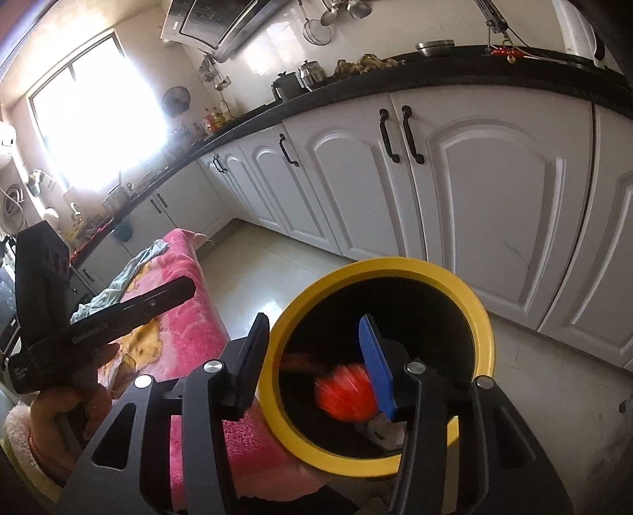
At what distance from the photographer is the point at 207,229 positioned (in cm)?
177.2

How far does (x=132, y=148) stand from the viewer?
5.074 ft

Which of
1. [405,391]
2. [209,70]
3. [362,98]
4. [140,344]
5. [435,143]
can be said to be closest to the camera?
[405,391]

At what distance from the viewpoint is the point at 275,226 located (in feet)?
4.480

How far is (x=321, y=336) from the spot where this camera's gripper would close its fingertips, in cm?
23.1

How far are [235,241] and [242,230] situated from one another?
135mm

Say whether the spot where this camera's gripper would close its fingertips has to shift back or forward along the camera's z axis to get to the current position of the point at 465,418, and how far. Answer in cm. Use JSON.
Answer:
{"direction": "back", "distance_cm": 7.0}

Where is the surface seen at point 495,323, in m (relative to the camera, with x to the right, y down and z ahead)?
(0.579, 0.200, 0.599)

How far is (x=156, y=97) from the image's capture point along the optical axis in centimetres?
151.0

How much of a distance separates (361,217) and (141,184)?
6.223 feet

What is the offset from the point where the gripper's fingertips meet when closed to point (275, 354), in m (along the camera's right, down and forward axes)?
(-0.051, 0.083, 0.162)

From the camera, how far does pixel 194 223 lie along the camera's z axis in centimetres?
168.6

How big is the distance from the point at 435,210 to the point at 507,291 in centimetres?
28.7

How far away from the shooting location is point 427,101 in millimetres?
330

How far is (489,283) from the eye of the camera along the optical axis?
0.505 metres

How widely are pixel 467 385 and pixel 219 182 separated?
5.728 feet

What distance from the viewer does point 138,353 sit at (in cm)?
31.3

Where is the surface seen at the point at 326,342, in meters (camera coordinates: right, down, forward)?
(0.019, 0.123, 0.354)

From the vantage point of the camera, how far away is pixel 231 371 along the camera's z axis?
0.255ft

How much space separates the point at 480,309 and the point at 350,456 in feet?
0.648

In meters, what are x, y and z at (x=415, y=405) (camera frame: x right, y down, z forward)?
(0.032, 0.046, 0.062)

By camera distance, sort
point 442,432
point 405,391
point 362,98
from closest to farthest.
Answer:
1. point 442,432
2. point 405,391
3. point 362,98

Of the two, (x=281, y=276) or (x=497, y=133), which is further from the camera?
(x=281, y=276)

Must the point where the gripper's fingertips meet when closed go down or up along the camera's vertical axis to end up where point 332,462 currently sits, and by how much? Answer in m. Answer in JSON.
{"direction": "down", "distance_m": 0.146}

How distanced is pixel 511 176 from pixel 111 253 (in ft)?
6.815

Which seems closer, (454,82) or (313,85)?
(454,82)

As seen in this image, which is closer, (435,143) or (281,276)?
(435,143)
